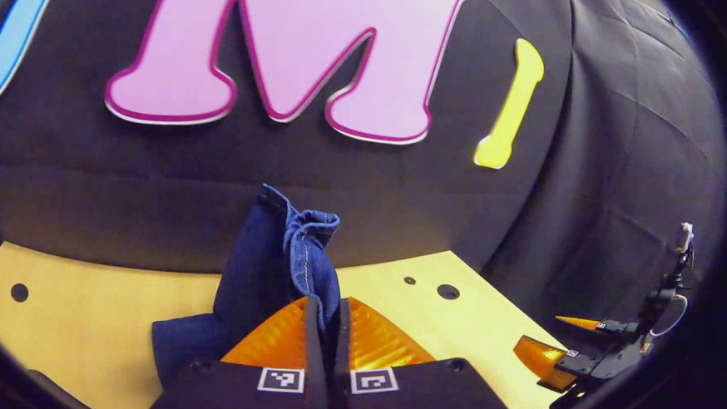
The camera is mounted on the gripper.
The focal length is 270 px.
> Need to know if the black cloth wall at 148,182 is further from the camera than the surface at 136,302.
nope
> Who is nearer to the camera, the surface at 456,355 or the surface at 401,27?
The surface at 401,27.
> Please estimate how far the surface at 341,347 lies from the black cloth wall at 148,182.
25.4 cm or so.
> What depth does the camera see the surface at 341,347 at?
It's roughly 8.9 cm from the lens.
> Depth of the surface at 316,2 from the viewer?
That's 16.9 cm.
